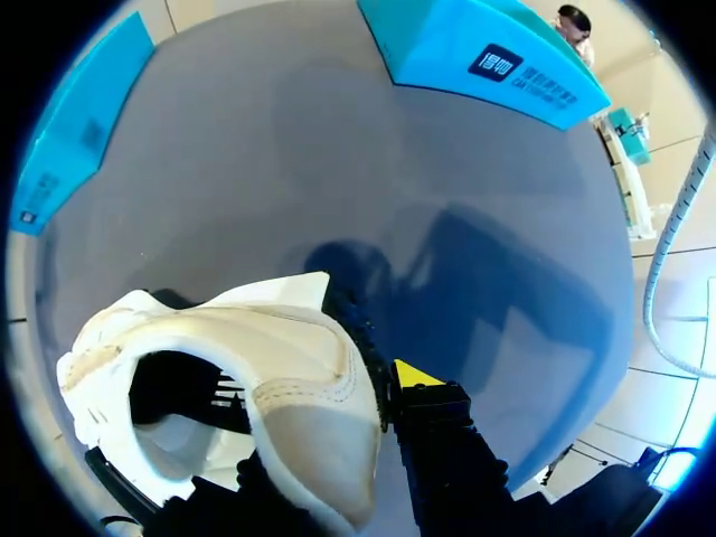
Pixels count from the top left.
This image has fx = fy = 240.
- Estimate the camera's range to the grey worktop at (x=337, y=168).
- 18.6 centimeters
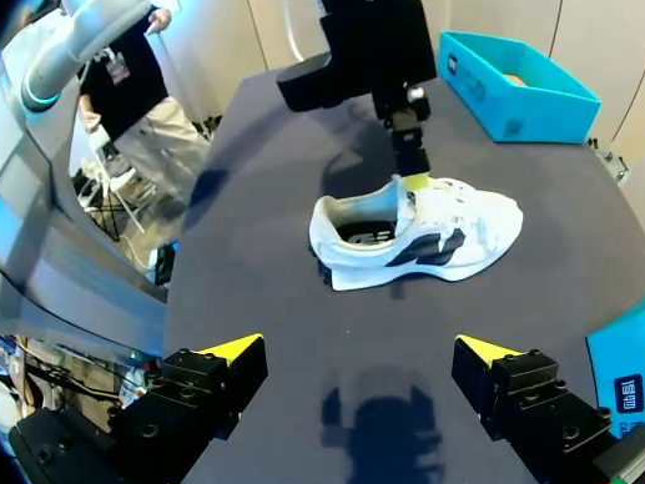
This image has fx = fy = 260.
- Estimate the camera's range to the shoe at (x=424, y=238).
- 26.8 centimeters
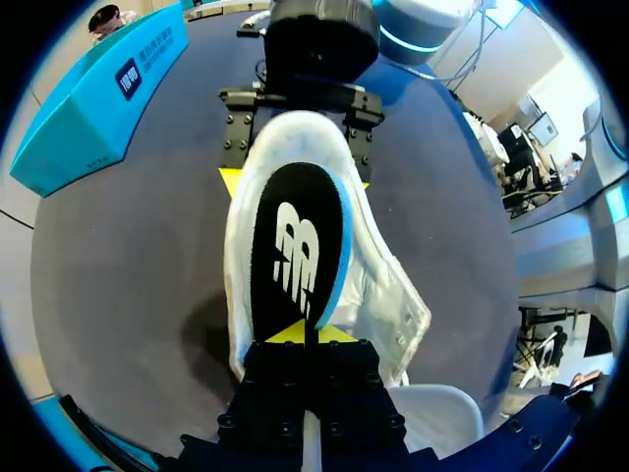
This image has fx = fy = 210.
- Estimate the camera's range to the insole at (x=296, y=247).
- 10.5 centimeters
